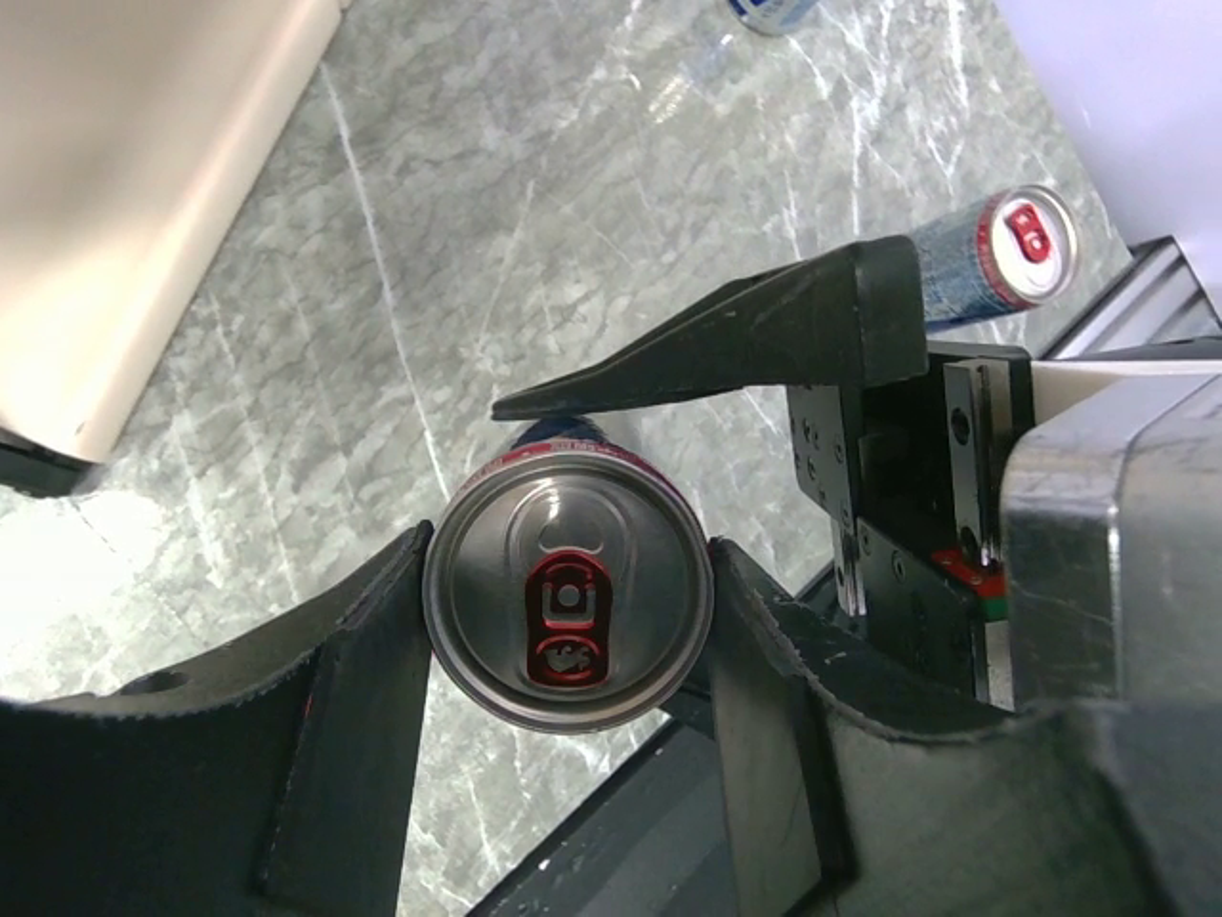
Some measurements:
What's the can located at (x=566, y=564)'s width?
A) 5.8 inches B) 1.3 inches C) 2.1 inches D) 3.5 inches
C) 2.1 inches
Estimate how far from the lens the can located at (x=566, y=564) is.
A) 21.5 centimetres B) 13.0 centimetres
B) 13.0 centimetres
